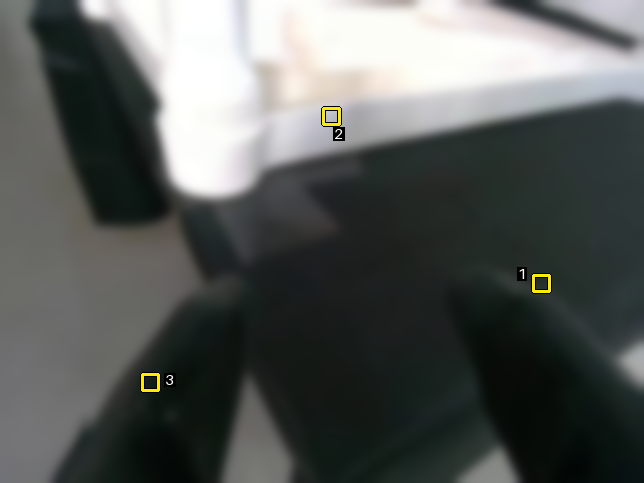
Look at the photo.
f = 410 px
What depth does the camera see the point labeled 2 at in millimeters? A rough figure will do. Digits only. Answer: 247
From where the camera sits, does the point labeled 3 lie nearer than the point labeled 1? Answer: Yes
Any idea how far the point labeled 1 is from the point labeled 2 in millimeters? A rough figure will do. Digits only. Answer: 151
